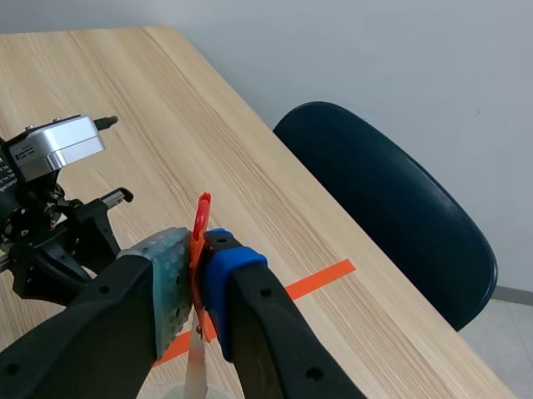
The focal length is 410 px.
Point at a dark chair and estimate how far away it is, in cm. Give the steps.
Position in the image: (396, 217)
Endpoints: (306, 103), (487, 300)
Size in the image = √((487 - 306)² + (300 - 103)²) = 268 px
True size ≈ 40.5 cm
Depth = focal length × true size / size in the image = 410 × 40.5 / 268 = 62.0 cm
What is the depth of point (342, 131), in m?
0.66
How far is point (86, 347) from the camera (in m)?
0.08
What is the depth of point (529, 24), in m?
0.82
